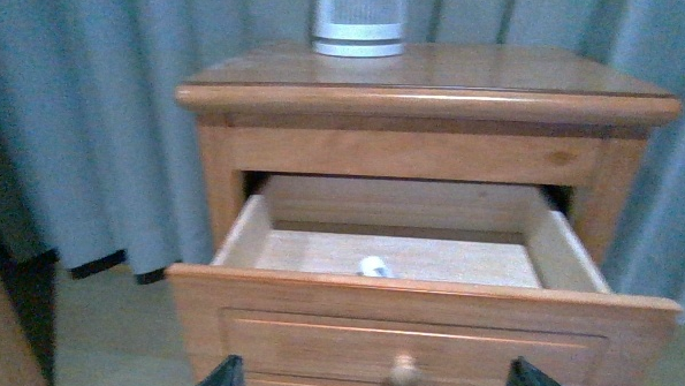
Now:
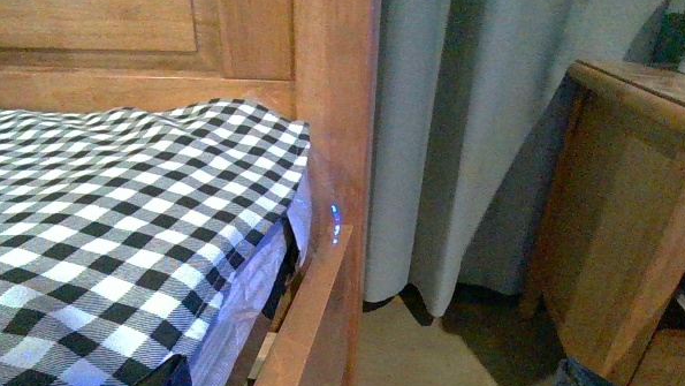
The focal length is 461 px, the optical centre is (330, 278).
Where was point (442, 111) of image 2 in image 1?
hidden
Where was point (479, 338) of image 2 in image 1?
hidden
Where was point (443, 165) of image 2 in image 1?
hidden
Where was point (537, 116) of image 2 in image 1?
hidden
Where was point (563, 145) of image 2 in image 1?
hidden
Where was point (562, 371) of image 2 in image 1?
on the gripper
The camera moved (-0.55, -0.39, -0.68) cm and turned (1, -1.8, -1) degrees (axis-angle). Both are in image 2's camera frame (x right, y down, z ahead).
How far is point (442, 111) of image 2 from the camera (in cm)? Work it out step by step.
In image 1: hidden, so can't triangulate
Estimated depth: about 80.4 cm
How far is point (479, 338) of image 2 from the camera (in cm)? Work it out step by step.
In image 1: hidden, so can't triangulate
Estimated depth: about 93.6 cm
